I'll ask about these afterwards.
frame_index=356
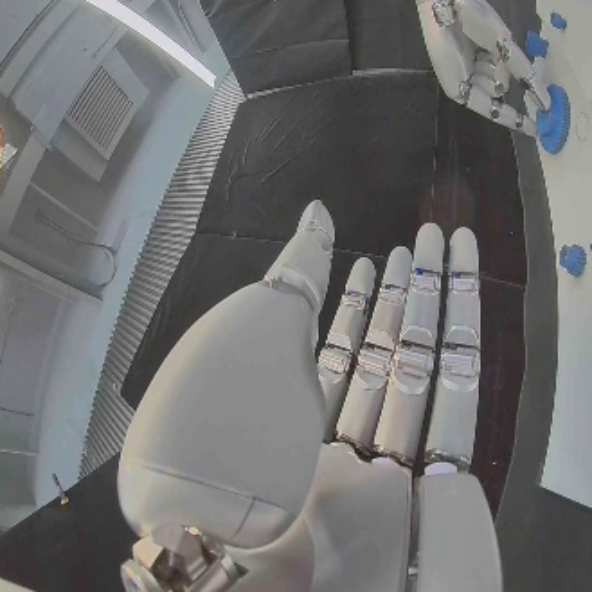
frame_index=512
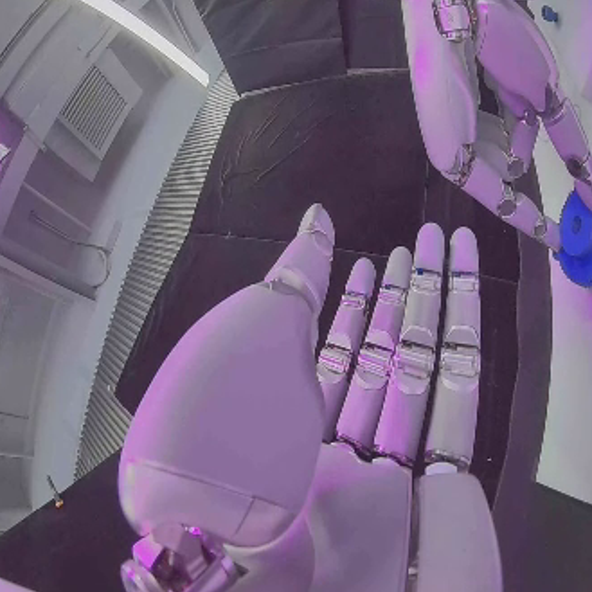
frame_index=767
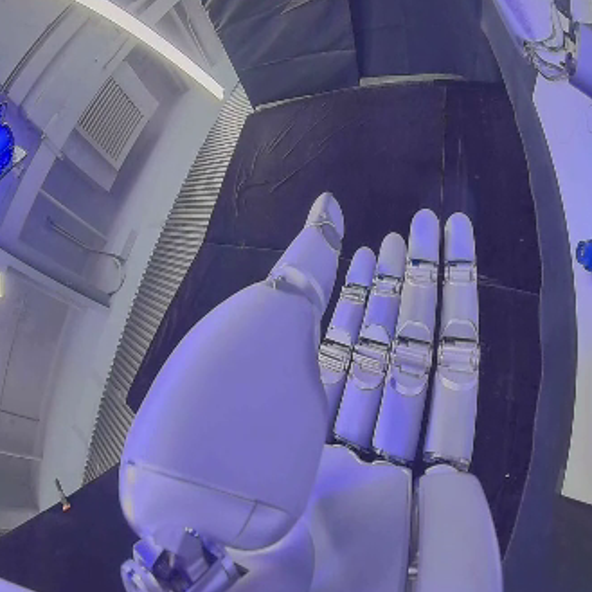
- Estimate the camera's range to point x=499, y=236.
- 561 millimetres.
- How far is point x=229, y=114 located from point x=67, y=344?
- 1726 millimetres.
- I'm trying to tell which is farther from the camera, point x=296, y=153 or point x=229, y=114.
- Point x=229, y=114.
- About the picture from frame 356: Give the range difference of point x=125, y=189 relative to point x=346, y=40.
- 549 millimetres.
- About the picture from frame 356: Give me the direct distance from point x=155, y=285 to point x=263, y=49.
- 1111 millimetres.
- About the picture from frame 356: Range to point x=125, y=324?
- 1123 millimetres.
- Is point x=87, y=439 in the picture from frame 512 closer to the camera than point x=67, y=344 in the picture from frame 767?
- Yep.
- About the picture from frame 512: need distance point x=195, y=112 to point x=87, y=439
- 1833 millimetres.
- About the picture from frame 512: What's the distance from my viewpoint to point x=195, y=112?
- 1465 millimetres.
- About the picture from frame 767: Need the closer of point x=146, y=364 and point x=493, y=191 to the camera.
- Point x=493, y=191.
